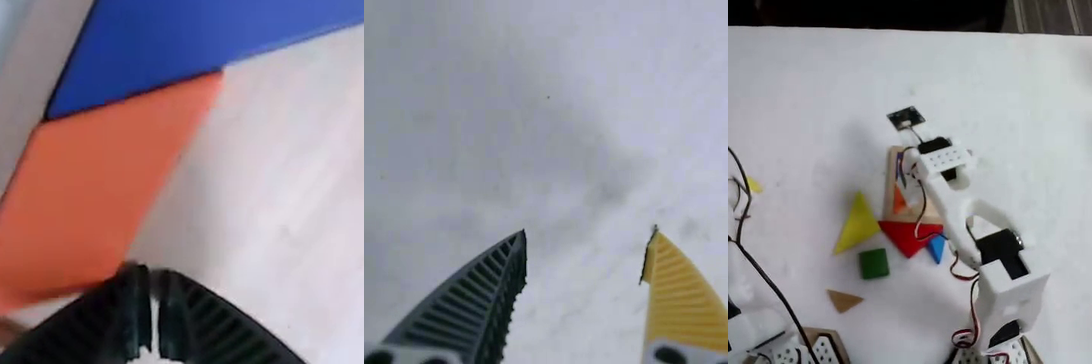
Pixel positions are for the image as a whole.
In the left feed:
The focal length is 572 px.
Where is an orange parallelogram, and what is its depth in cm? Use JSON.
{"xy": [82, 200], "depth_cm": 11.2}
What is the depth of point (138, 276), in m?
0.12
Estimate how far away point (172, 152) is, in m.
0.11
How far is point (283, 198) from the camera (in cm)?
11.4
